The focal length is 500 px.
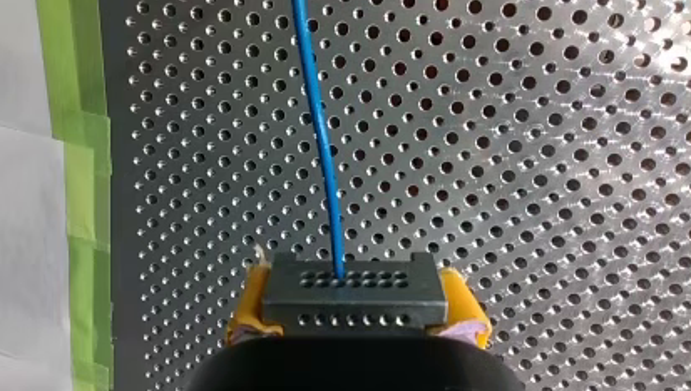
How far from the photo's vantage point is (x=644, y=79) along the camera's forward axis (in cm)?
30.1

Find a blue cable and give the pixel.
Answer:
[320,139]

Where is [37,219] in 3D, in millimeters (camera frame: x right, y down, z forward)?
(-263, 21, 432)

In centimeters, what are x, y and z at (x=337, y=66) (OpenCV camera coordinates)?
(-0.6, -8.7, 34.1)

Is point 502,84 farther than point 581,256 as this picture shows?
No

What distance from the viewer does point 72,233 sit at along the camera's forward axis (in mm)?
426

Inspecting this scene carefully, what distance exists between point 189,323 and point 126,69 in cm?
21.1

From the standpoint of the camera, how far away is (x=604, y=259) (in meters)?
0.338

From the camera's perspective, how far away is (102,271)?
16.98 inches

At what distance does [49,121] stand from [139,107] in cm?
8.2

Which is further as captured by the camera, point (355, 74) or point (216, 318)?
point (216, 318)

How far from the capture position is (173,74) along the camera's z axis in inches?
14.40

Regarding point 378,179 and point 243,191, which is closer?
point 378,179

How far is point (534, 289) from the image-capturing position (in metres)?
0.354

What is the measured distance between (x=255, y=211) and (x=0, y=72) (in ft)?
0.737

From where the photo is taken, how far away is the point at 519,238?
0.346 m

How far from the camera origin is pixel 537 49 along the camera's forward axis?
0.312 m

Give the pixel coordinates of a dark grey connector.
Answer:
(353, 288)

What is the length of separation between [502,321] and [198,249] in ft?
0.791
